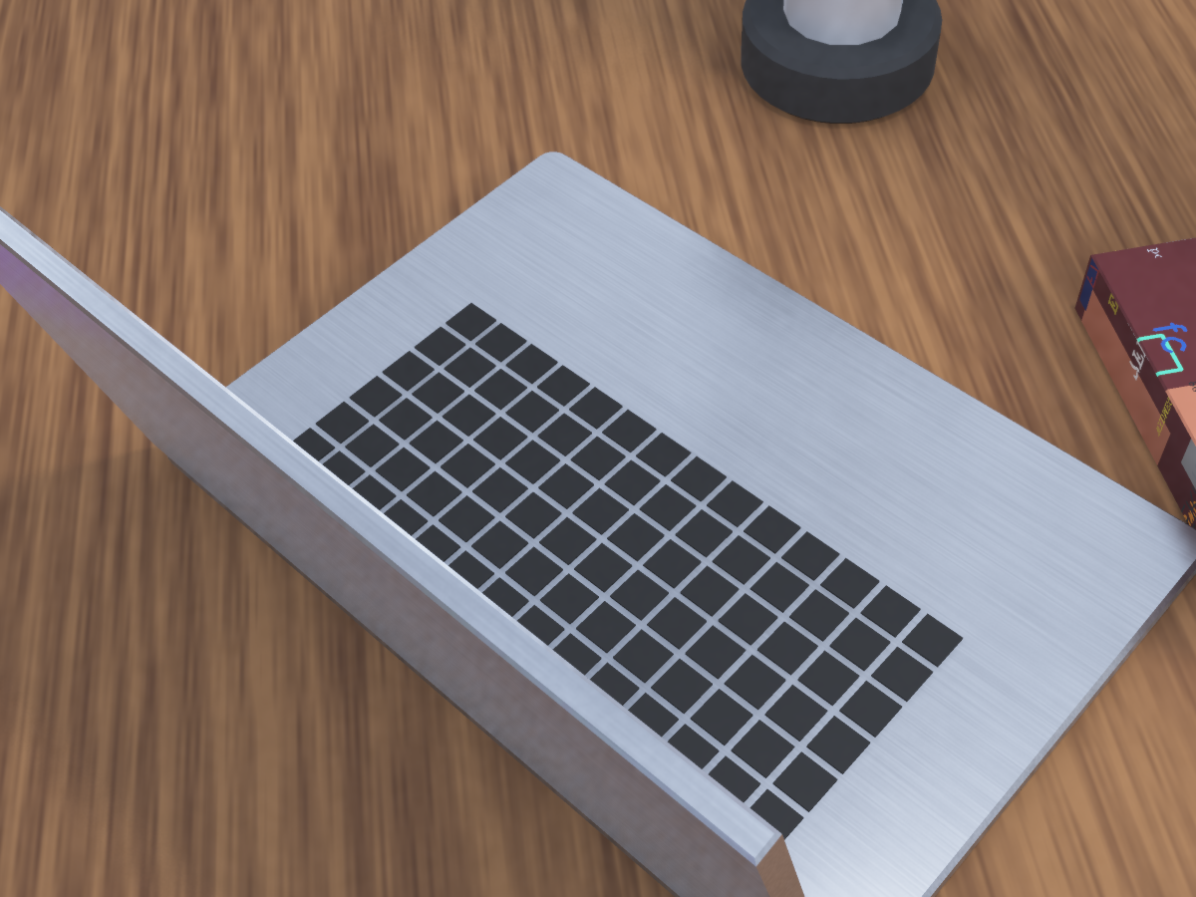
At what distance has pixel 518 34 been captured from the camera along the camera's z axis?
812mm

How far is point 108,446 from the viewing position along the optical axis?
647 millimetres

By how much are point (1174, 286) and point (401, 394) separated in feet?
1.082

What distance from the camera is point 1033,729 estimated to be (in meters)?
0.531

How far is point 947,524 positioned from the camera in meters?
0.587

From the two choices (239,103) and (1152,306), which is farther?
(239,103)

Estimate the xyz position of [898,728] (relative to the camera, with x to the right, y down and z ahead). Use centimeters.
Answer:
(10.7, 10.0, 53.4)

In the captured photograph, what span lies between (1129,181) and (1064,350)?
0.118 meters

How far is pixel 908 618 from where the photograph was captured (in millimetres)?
561

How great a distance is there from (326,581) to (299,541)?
6.2cm

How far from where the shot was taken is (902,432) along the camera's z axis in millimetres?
616

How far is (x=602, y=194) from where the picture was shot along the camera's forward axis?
0.713 meters

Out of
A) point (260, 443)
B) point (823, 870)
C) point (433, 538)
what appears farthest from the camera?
point (433, 538)

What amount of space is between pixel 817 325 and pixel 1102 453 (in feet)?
0.430

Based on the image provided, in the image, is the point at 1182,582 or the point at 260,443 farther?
the point at 1182,582

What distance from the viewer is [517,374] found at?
64.5 centimetres

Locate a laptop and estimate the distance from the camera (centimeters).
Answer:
(667, 533), 59.1 centimeters

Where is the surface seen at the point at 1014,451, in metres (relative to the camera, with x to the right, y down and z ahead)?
(0.169, 0.001, 0.607)
